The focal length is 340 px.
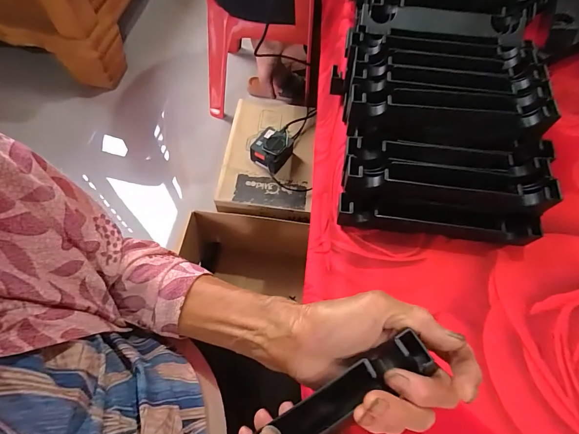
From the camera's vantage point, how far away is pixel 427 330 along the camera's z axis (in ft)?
0.723

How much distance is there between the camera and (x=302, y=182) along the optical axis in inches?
30.57

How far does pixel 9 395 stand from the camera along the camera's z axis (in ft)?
0.570

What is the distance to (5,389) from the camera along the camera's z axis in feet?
0.565

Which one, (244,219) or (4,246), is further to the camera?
(244,219)

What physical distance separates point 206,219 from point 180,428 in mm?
529

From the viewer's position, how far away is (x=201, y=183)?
181.9cm

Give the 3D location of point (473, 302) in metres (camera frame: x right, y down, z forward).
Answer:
(0.176, 0.082, 0.325)

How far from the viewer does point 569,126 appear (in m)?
0.450

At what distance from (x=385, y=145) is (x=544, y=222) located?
210 mm

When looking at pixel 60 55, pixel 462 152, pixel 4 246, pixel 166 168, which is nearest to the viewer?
pixel 4 246

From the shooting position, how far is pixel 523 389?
0.286m

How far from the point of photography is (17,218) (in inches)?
7.98

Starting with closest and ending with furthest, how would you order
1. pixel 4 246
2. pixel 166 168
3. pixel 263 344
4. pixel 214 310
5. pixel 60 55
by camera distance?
pixel 4 246, pixel 263 344, pixel 214 310, pixel 60 55, pixel 166 168

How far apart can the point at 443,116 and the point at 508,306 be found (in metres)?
0.195

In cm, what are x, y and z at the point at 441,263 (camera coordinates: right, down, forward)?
(15.5, 4.8, 34.6)

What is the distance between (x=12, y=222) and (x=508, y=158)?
0.409 m

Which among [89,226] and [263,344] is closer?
[263,344]

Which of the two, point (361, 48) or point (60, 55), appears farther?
point (60, 55)

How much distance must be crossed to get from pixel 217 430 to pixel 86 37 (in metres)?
1.151

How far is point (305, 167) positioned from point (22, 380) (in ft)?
2.205

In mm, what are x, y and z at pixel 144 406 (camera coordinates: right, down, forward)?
(-100, 130, 233)

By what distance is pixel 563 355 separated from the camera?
0.302 metres
